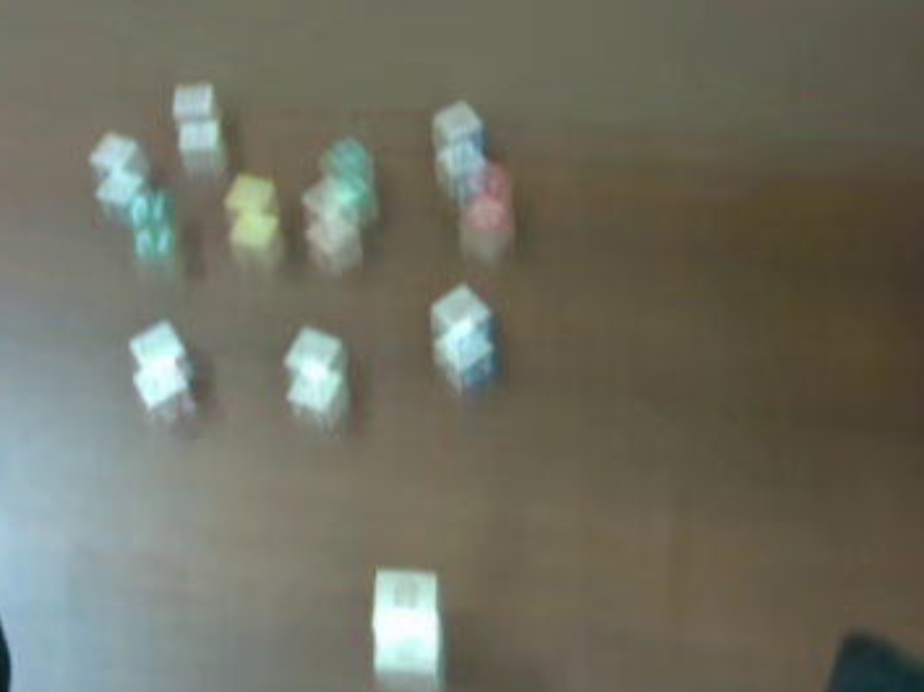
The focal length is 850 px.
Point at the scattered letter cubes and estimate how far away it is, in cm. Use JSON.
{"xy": [314, 366], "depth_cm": 56.4}
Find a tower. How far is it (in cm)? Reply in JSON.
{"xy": [405, 628], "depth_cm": 41.8}
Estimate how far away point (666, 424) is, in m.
0.560
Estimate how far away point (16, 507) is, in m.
0.558
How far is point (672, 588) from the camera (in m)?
0.505
